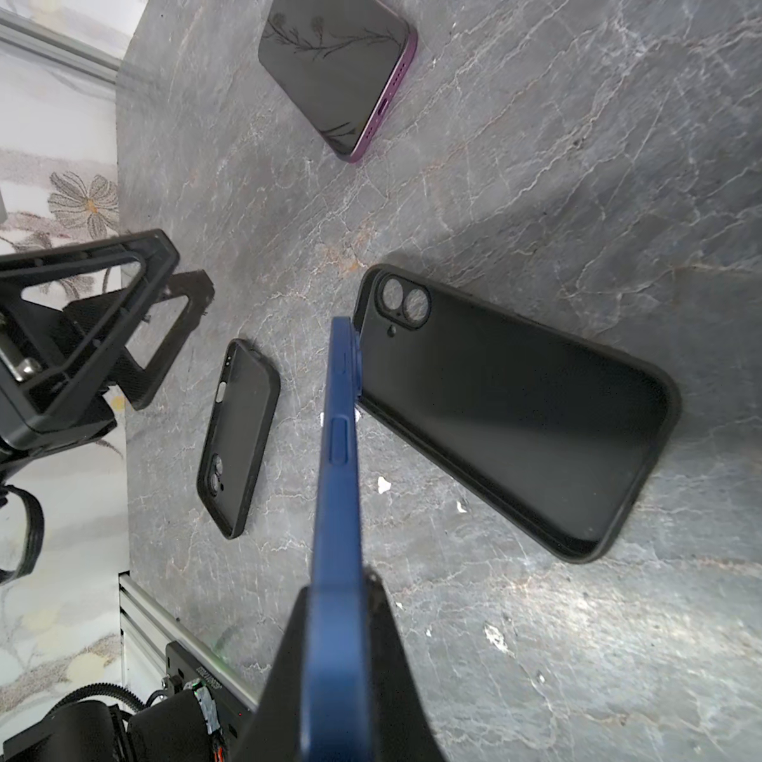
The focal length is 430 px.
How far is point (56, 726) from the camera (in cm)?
32.5
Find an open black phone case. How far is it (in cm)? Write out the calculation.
Location: (519, 408)
Opposite edges: (462, 484), (532, 322)
Size in pixels = sqrt((532 - 462)^2 + (484 - 322)^2) = 176 px
Real size: about 7.4 cm
Distance = focal length * real size / size in pixels = 430 * 7.4 / 176 = 18.1 cm
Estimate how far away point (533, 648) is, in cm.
17.8
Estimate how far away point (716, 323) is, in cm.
13.4
